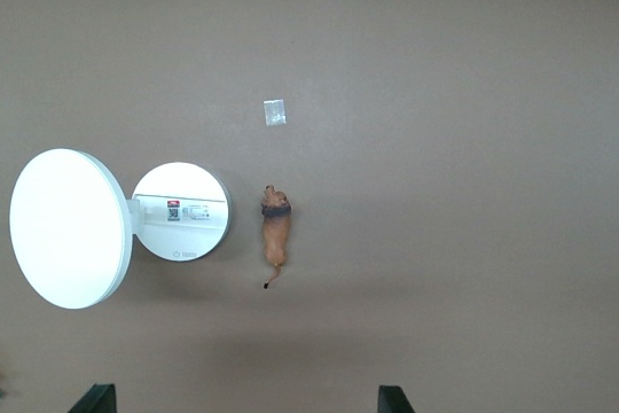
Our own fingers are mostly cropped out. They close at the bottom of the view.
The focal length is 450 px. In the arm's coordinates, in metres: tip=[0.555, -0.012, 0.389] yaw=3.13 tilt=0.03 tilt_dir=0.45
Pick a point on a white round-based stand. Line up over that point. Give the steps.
White round-based stand: pixel (75, 223)
Going straight down, the gripper lands at: (277, 250)
Offset right in the picture ≈ -0.139 m
Offset up in the picture ≈ 0.051 m
Picture right, in the arm's axes = (cos(yaw), sin(yaw)) = (cos(3.13), sin(3.13)) = (-1.000, 0.012)
Picture up, in the arm's axes = (-sin(yaw), cos(yaw)) = (-0.012, -1.000)
Move = offset right × picture right + offset up × picture up = -0.139 × (-1.000, 0.012) + 0.051 × (-0.012, -1.000) = (0.138, -0.053) m
New position = tip + move = (0.555, -0.012) + (0.138, -0.053) = (0.693, -0.065) m
Length of the move = √(0.138² + (-0.053)²) = 0.148 m
Lined up to begin with (within 0.02 m)? 0.148 ≥ 0.02, so no
